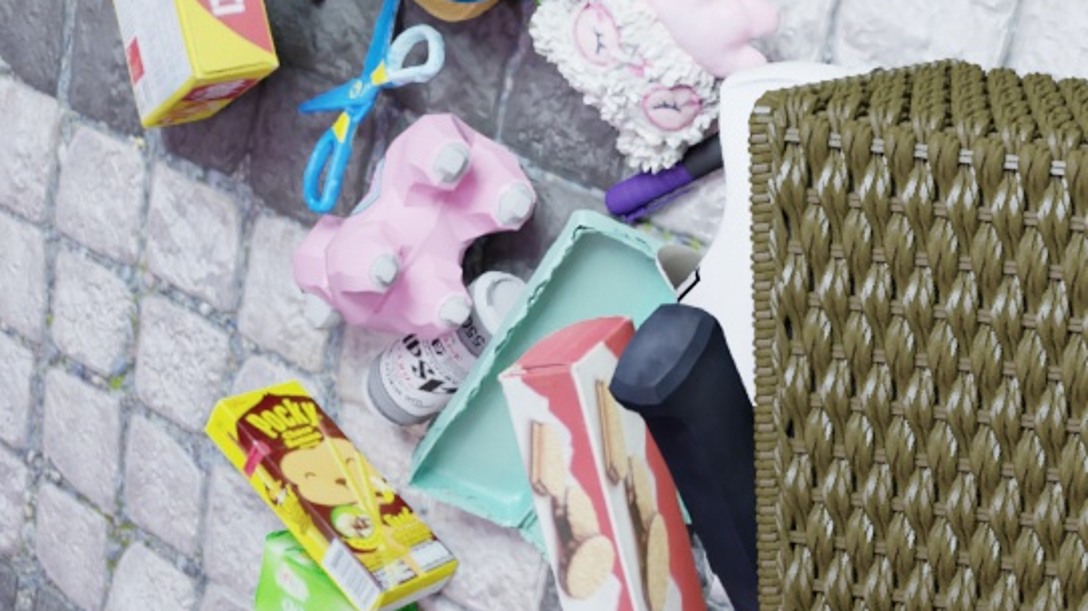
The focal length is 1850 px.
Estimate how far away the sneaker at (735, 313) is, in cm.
79.6
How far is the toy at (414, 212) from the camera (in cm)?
91.8
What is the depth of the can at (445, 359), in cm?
94.4
